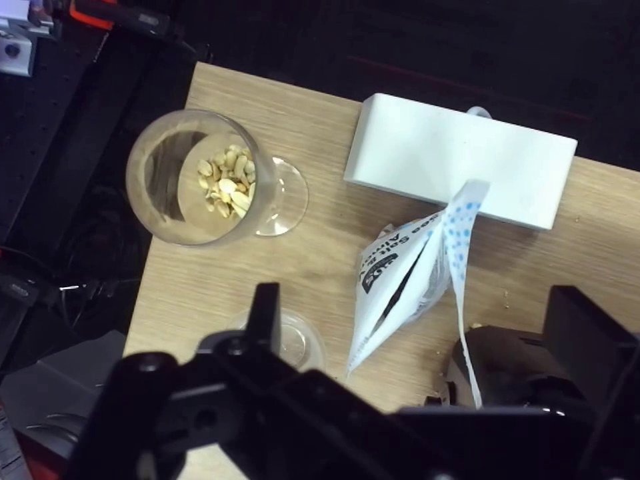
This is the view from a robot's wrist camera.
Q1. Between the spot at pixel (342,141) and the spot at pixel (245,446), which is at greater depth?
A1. It would be the spot at pixel (342,141).

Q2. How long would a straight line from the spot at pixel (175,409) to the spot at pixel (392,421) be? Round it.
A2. It's about 2 in.

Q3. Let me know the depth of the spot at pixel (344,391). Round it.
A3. Estimated at 4 in.

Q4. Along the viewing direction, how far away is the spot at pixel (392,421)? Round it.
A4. Looks like 3 in.

